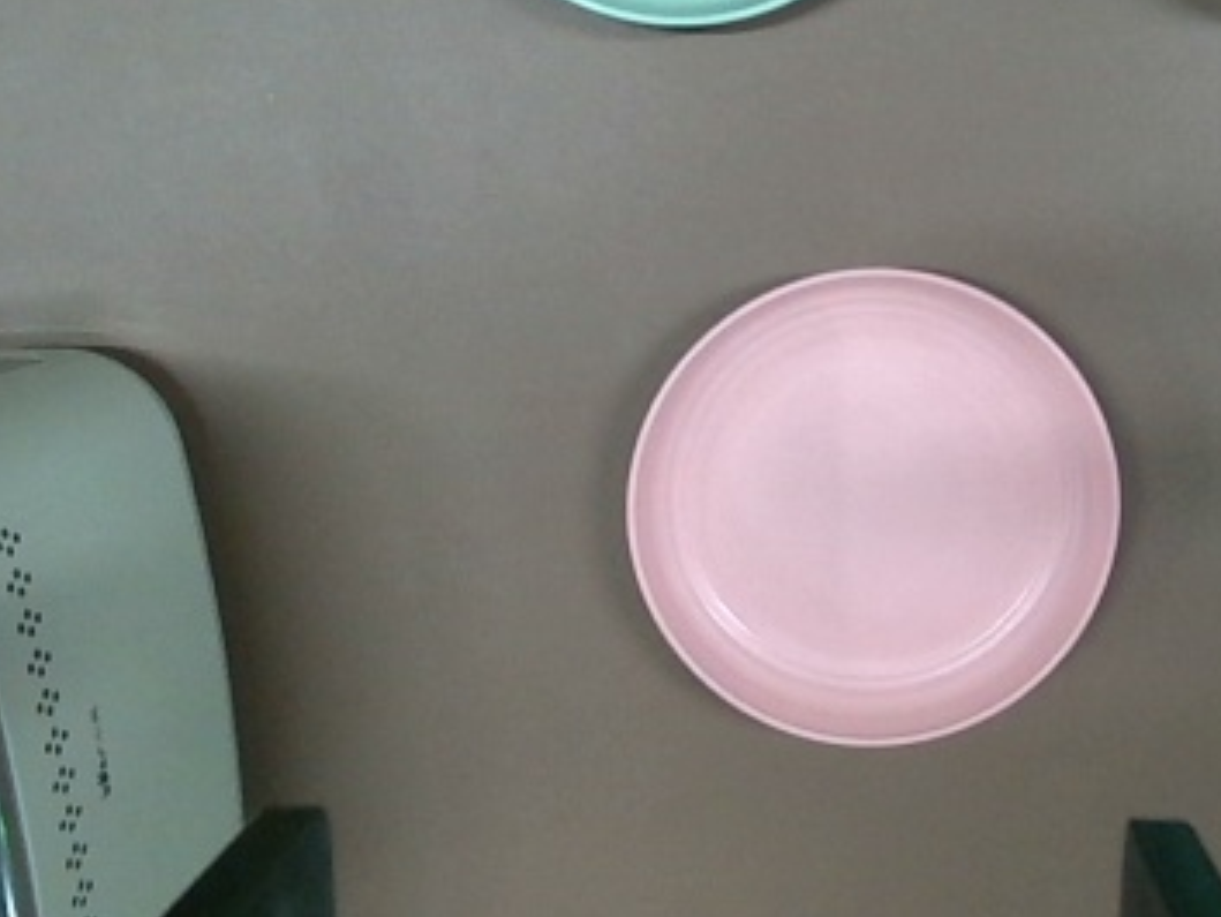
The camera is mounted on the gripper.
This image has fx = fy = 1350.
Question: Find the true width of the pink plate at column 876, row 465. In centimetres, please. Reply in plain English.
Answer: In reality, the pink plate at column 876, row 465 is 19.9 centimetres wide.

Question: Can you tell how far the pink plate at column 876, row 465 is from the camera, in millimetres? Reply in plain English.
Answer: The pink plate at column 876, row 465 appears at a camera distance of 556 millimetres.

